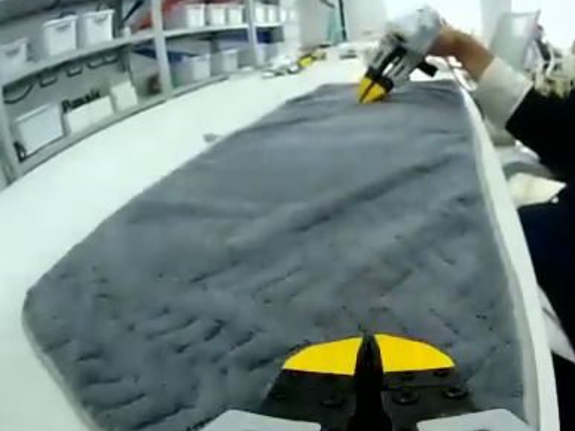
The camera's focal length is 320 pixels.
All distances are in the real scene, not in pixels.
Distance of pixel (x=107, y=309) relative to pixel (x=409, y=231)? 0.19 m
Which has the larger depth value, pixel (x=409, y=231) or pixel (x=294, y=36)? Pixel (x=294, y=36)
Pixel (x=159, y=45) vs pixel (x=153, y=69): is the first one nearer the camera? Reply YES or NO. YES
In terms of distance to the camera, which is greater: pixel (x=513, y=283) or pixel (x=116, y=60)? Pixel (x=116, y=60)
What distance is pixel (x=107, y=309) from the camera at? 0.17 m
